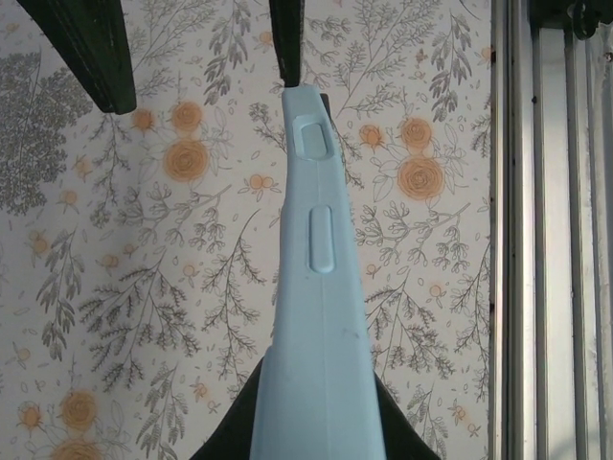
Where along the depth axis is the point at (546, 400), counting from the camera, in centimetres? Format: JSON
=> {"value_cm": 32.1}
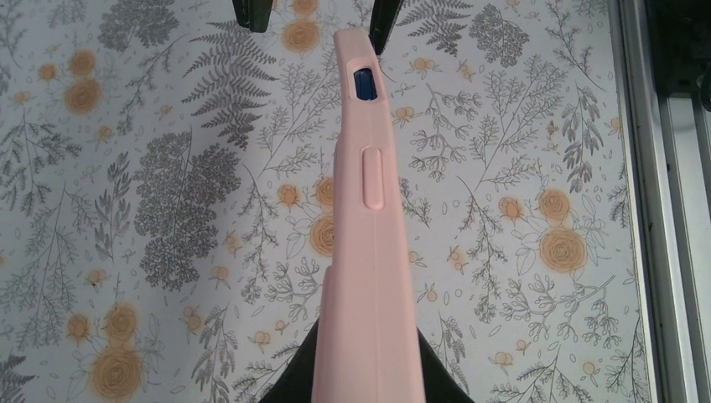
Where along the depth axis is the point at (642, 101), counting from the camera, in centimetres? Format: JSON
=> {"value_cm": 34.4}
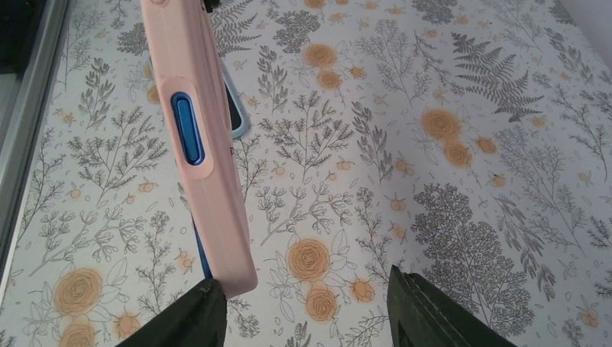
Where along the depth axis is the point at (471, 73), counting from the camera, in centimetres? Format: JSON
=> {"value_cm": 42.1}
